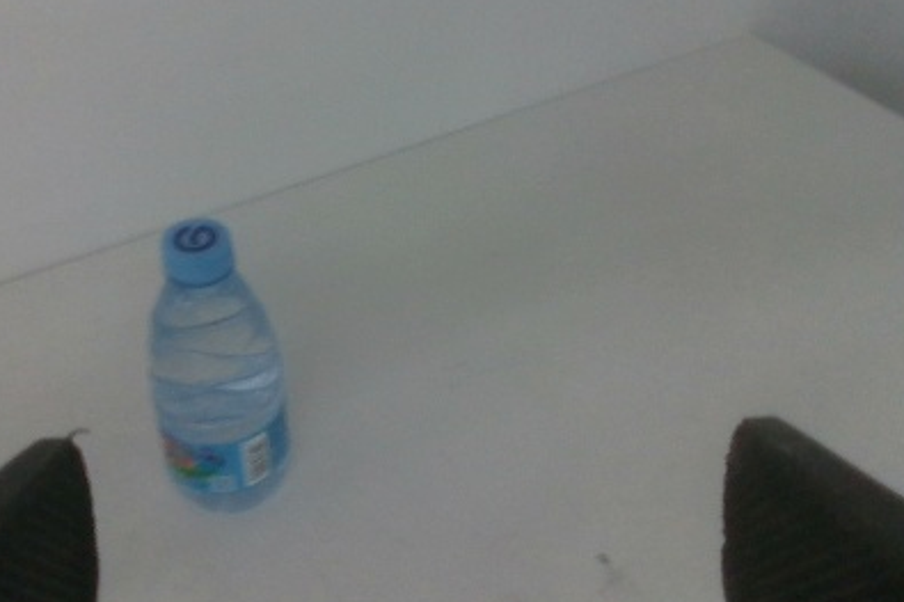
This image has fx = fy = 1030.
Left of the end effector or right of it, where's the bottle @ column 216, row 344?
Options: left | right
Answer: left
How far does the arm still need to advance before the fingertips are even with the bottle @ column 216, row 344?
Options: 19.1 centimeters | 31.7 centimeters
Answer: 31.7 centimeters
